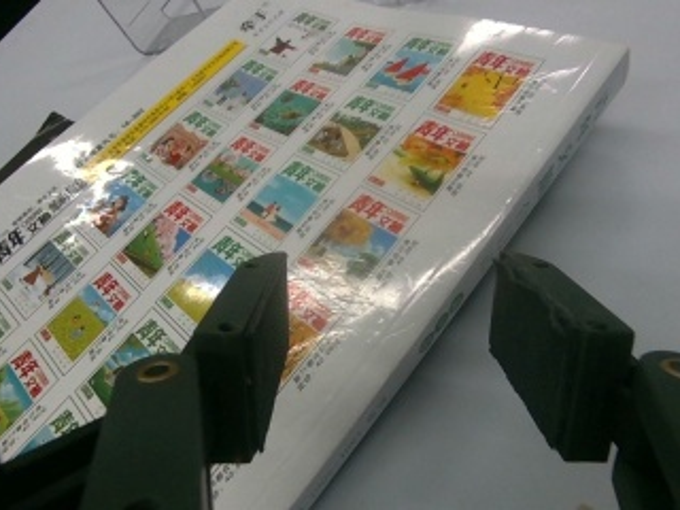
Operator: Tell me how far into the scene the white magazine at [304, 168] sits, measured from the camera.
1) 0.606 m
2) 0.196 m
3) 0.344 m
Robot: 2
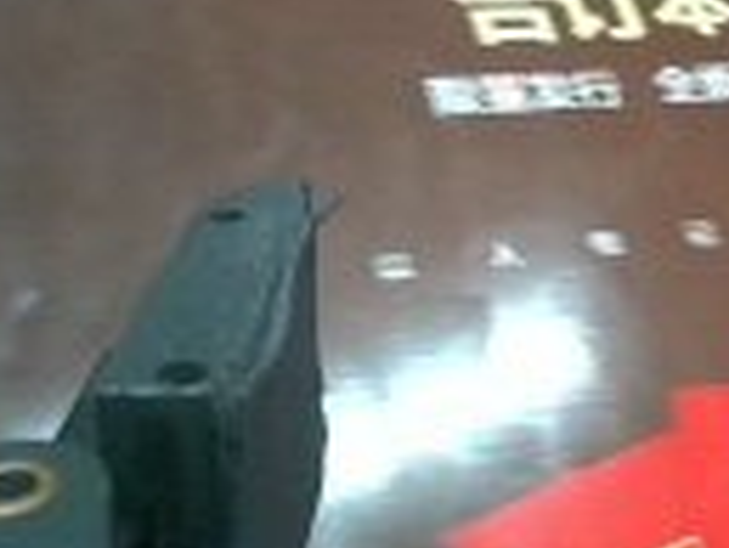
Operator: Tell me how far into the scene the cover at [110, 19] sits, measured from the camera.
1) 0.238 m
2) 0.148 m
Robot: 2
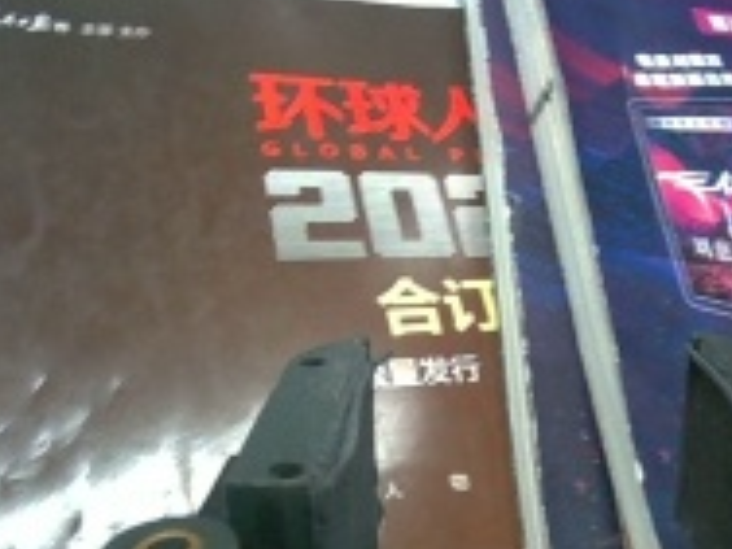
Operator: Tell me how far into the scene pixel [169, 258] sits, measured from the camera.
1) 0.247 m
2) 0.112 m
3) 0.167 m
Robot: 3
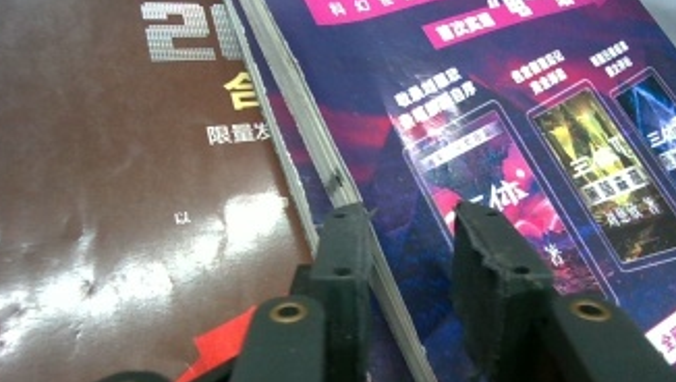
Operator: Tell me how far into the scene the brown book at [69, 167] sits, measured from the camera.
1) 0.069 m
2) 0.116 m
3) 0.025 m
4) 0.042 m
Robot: 2
